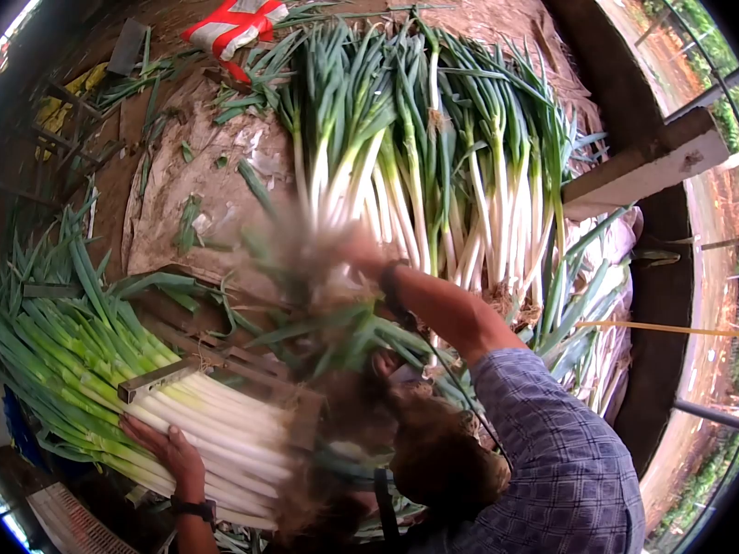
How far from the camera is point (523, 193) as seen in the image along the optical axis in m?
0.584

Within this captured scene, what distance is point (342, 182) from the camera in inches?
25.65

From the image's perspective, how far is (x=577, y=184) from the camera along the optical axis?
20.14 inches

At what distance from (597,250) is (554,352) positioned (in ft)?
1.106

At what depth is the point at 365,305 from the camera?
24.75 inches

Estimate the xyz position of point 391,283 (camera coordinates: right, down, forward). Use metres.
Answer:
(0.036, 0.010, 0.458)

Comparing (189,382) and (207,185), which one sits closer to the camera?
(189,382)

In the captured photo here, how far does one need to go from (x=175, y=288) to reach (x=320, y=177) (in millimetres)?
507

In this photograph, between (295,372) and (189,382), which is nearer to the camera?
(189,382)

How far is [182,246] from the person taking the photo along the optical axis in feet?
2.249

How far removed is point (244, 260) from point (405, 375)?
1.638 feet

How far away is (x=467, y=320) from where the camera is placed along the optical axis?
340 millimetres

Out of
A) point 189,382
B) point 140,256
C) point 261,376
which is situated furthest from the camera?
point 140,256

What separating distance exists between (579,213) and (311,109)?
0.788 meters

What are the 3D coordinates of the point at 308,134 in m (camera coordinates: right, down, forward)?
(-0.164, -0.387, 0.688)

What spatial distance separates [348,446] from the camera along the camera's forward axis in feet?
2.261

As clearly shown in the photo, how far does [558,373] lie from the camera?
2.089ft

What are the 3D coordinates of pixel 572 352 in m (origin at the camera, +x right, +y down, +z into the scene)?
(0.604, 0.229, 0.660)

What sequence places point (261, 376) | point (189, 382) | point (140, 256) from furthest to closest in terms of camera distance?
point (140, 256) > point (261, 376) > point (189, 382)

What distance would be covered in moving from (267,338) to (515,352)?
589 mm

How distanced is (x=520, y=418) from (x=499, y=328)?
0.427ft

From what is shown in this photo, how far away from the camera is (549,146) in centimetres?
56.8
